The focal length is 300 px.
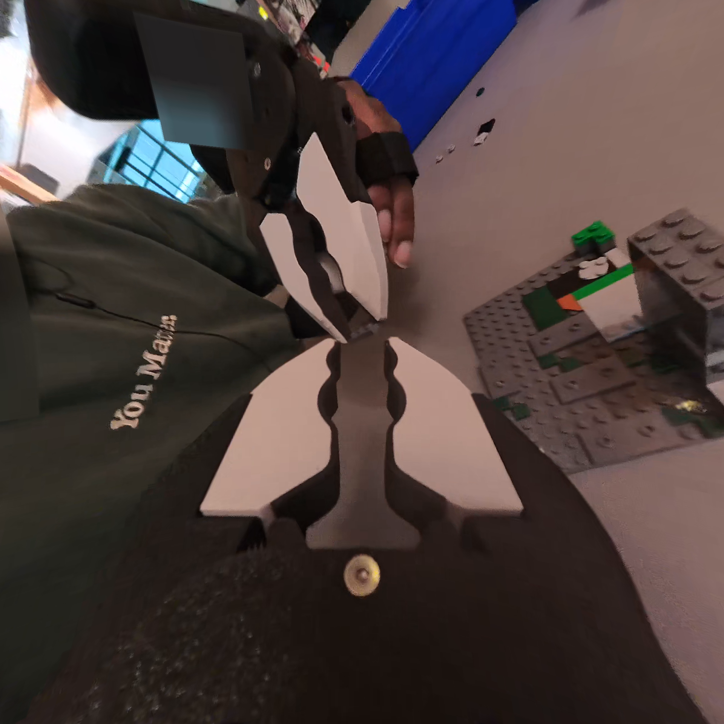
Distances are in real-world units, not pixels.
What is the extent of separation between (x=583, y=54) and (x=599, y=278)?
0.274m

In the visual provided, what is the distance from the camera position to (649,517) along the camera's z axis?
126 mm

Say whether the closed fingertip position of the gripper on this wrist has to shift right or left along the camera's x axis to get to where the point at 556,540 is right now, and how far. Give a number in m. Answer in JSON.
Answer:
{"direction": "right", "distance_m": 0.037}

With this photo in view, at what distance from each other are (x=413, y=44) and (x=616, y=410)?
477 mm

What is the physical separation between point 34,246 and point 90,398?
0.161 m

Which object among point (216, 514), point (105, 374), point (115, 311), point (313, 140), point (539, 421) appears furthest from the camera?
point (115, 311)

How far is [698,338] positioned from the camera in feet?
0.340

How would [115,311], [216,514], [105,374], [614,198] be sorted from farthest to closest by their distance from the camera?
[115,311]
[105,374]
[614,198]
[216,514]

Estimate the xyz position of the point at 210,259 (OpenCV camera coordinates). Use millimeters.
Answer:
(-193, -130, 386)

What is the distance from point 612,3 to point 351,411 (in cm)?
46.5

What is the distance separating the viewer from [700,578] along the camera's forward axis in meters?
0.111

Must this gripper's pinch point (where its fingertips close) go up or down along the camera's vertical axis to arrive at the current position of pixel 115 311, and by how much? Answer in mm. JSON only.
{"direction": "up", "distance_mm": 36}

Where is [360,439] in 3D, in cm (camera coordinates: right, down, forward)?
(-0.1, 6.6, 26.1)

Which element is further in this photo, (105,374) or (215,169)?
(215,169)

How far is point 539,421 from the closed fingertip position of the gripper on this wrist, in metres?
0.107

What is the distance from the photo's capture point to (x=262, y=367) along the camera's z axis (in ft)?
1.077

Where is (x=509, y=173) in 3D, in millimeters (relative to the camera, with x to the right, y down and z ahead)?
(137, -175, 283)

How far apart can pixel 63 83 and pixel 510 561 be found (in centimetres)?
21.1

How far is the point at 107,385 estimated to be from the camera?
0.237 metres

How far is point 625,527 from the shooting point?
0.129 m

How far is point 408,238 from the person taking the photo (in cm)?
17.1

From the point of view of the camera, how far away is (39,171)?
3.981 meters

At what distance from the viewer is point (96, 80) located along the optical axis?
0.120 metres

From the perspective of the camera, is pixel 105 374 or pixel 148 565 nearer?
pixel 148 565

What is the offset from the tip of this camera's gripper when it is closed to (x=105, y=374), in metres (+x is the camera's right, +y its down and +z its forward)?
(-0.202, 0.018, 0.094)

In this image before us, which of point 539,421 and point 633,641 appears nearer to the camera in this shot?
point 633,641

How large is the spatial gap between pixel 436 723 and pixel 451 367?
0.205 meters
